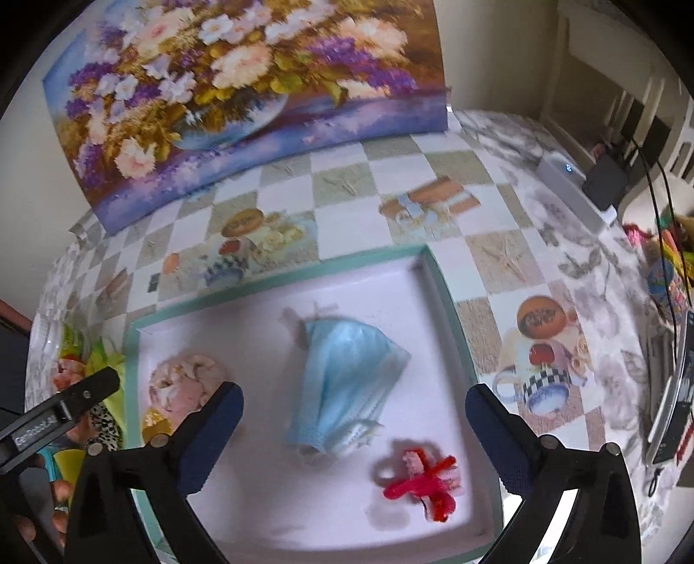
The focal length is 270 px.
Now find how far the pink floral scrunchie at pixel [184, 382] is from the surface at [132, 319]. 15.8 cm
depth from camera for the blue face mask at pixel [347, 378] 16.9 cm
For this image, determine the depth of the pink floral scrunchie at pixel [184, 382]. 17.8 cm
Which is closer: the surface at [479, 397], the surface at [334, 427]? the surface at [479, 397]
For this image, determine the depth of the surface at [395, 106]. 26.3 cm
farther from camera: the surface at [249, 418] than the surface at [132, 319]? no
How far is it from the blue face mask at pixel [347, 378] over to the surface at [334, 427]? 3.4 cm
